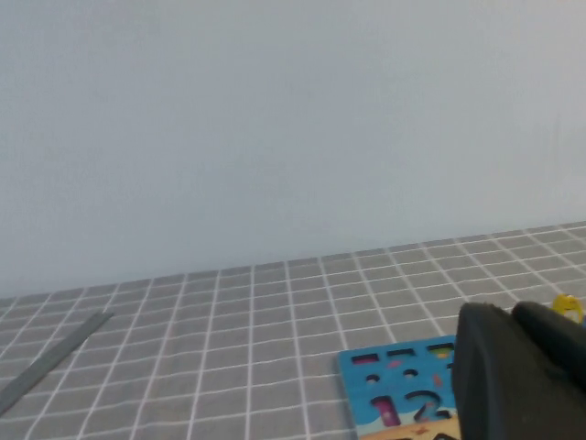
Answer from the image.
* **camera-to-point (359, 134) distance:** 27.6in.
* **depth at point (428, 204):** 29.3in.
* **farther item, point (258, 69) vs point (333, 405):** Point (258, 69).
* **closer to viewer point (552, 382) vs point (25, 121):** Point (552, 382).
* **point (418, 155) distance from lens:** 28.3in.
